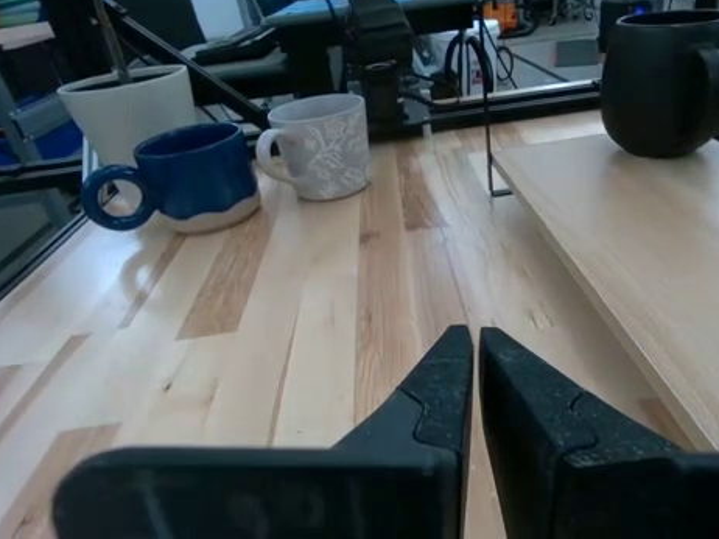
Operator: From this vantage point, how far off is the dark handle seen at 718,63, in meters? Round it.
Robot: It's roughly 0.37 meters from the lens.
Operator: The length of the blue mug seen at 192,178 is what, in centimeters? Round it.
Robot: My estimate is 17 centimeters.
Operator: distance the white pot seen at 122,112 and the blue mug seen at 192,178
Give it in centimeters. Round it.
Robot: My estimate is 13 centimeters.
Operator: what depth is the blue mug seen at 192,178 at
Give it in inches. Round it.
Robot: Depth: 20 inches.
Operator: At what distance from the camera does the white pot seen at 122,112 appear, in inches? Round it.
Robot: Approximately 22 inches.
